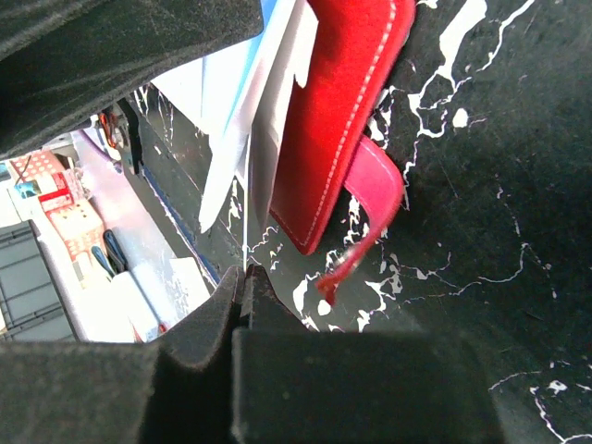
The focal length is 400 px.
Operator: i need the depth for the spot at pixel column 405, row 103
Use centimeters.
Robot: 11.3cm
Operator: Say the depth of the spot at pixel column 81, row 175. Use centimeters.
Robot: 71.0cm
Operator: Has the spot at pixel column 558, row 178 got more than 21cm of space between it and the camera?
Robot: No
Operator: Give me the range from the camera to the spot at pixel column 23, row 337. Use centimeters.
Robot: 204.2cm
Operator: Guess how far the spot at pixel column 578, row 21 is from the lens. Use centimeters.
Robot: 7.7cm
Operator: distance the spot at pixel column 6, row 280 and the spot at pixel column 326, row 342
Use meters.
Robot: 2.775m
